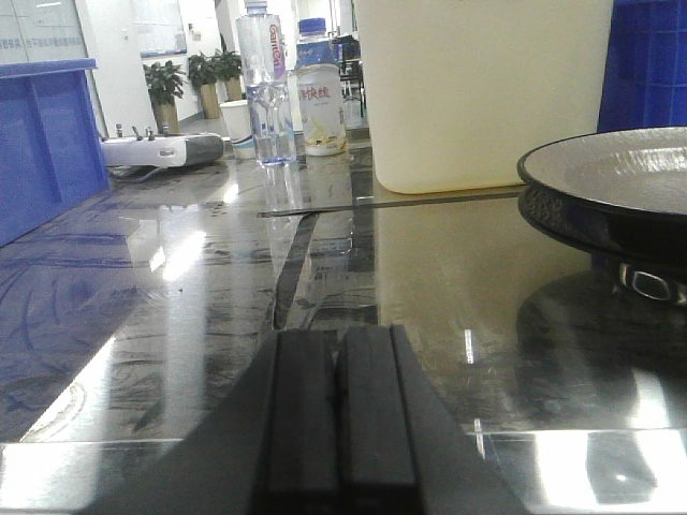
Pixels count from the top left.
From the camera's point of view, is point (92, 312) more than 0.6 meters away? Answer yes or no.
No
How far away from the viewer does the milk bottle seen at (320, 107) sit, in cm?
Approximately 76.8 centimeters.
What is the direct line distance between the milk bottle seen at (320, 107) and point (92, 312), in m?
Approximately 0.486 meters.
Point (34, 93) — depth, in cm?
Looks like 58.1 centimeters.
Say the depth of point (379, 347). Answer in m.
Its depth is about 0.102 meters.
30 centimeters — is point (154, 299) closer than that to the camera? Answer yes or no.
No
